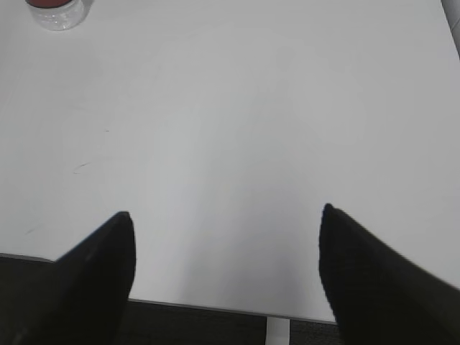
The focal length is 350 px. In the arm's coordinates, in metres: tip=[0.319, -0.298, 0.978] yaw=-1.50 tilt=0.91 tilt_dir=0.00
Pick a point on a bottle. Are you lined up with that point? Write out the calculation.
Bottle: at (56, 14)
Spot straight below the gripper: (203, 298)
Offset right in the picture ≈ -0.178 m
Offset up in the picture ≈ 0.309 m
Picture right, in the arm's axes = (cos(yaw), sin(yaw)) = (cos(-1.50), sin(-1.50)) = (0.071, -0.997)
Picture up, in the arm's axes = (-sin(yaw), cos(yaw)) = (0.997, 0.071)
Move = offset right × picture right + offset up × picture up = -0.178 × (0.071, -0.997) + 0.309 × (0.997, 0.071) = (0.295, 0.199) m
Target = tip + move = (0.319, -0.298) + (0.295, 0.199) = (0.614, -0.099) m
Distance to move = √(0.295² + 0.199²) = 0.356 m
Lined up (within 0.02 m)? 0.356 ≥ 0.02, so no
